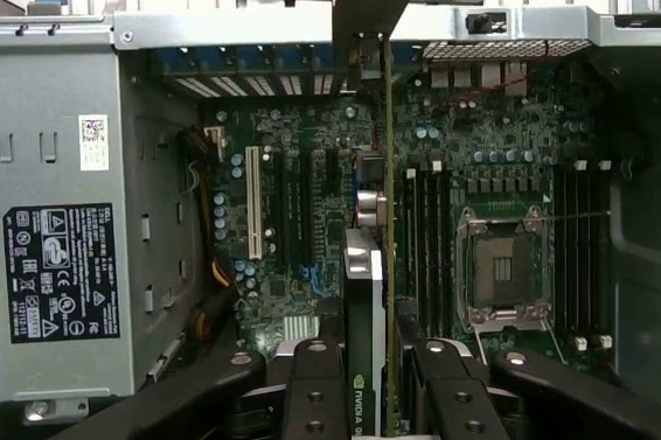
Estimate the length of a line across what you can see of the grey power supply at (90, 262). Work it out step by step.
Physical size ≈ 17.4 cm
Edge pixels: (80, 24), (96, 397)
Size in the image = √((96 - 80)² + (397 - 24)²) = 373 px
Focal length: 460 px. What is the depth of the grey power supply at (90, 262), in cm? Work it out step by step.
Depth = focal length · physical size / size in the image = 460 · 17.4 / 373 = 21.5 cm
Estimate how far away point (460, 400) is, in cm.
8.5
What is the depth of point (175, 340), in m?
0.28
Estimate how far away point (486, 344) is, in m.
0.37
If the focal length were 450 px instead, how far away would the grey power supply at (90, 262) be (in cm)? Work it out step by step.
Depth = focal length · physical size / size in the image = 450 · 17.4 / 373 = 21.0 cm
